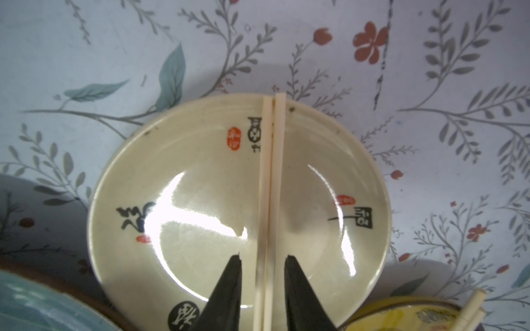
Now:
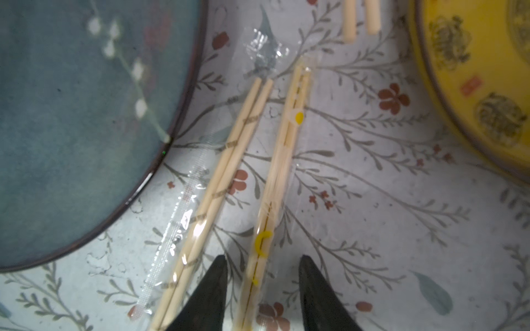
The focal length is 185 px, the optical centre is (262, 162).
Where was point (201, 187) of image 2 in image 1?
out of view
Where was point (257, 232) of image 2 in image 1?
out of view
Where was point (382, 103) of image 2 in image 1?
out of view
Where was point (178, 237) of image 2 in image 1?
out of view
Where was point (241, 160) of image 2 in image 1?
out of view
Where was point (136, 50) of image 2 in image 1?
out of view
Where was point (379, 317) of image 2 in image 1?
out of view
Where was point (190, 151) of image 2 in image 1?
out of view
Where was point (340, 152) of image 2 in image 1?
out of view
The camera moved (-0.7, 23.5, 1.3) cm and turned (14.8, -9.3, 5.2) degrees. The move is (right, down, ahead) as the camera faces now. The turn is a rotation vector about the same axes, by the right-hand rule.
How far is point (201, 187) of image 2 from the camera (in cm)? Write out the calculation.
Same point in image 1: out of view, so can't triangulate
Depth ≈ 9.9 cm
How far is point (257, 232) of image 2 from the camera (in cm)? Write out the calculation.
Same point in image 1: out of view, so can't triangulate
Depth ≈ 9.9 cm
